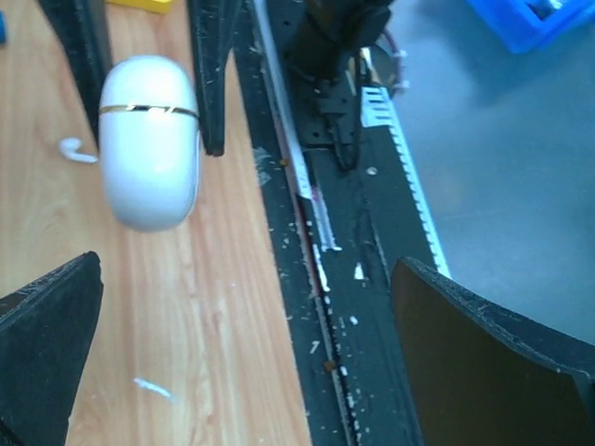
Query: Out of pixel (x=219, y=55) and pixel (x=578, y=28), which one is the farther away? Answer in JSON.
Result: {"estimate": "pixel (x=578, y=28)"}
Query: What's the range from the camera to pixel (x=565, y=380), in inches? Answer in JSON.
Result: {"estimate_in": 3.0}
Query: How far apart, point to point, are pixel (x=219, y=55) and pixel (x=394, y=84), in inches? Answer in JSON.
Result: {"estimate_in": 17.9}
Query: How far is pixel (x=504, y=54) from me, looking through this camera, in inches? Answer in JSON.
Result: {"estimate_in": 25.5}
